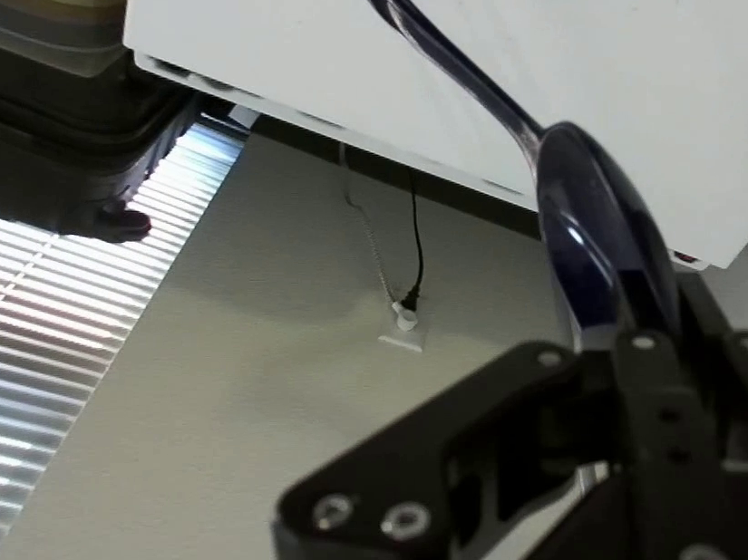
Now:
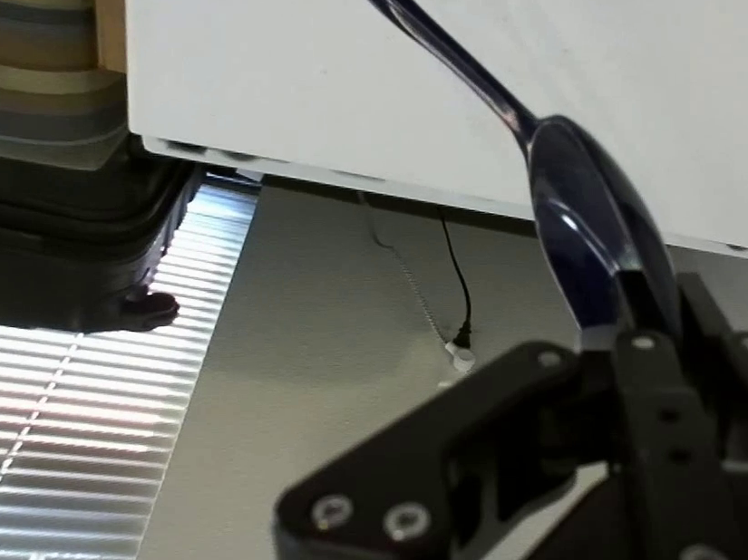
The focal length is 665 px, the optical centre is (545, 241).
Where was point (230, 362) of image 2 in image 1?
[188, 284]
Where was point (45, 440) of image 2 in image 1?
[6, 321]
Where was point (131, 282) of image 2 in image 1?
[109, 194]
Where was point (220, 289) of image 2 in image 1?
[192, 219]
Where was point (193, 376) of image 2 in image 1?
[151, 290]
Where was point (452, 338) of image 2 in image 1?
[400, 299]
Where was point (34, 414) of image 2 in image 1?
[0, 296]
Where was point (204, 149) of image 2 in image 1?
[188, 73]
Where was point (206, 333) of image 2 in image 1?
[171, 255]
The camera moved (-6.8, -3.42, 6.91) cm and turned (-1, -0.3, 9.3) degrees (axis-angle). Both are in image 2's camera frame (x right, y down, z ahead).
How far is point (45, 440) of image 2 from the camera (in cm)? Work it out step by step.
Same point in image 1: (6, 321)
Lens distortion: small
Corrected for the turn = (6, 321) rotated by (1, 0.3, -9.3) degrees = (32, 394)
Shift in y = 394 - 440 = -46 px
Pixels from centre = 394 - 241 = 153 px
Depth = (focal length * move down - pixels from centre * move ahead) / shift = (665 * (-3.42) - 153 * 6.91) / (-46) = (-2274.3 - 1057.23) / (-46) = -3331.53 / (-46) = 72.4 cm
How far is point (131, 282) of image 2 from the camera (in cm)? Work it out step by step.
Same point in image 1: (109, 194)
Lens distortion: small
Corrected for the turn = (109, 194) rotated by (1, 0.3, -9.3) degrees = (111, 253)
Shift in y = 253 - 282 = -29 px
Pixels from centre = 253 - 241 = 12 px
Depth = (focal length * move down - pixels from centre * move ahead) / shift = (665 * (-3.42) - 12 * 6.91) / (-29) = (-2274.3 - 82.92) / (-29) = -2357.22 / (-29) = 81.3 cm
